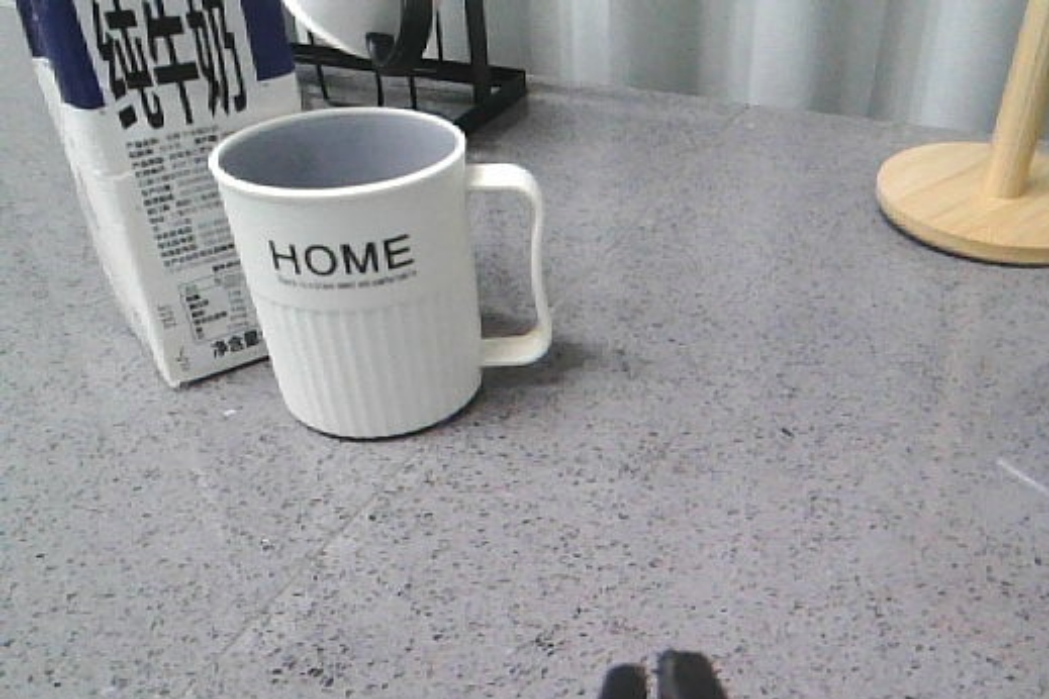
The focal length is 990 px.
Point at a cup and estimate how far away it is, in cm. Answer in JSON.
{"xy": [374, 273], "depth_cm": 31.6}
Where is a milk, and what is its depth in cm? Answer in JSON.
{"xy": [164, 182], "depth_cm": 34.1}
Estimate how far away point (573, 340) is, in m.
0.420
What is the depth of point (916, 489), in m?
0.339
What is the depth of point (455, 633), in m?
0.285
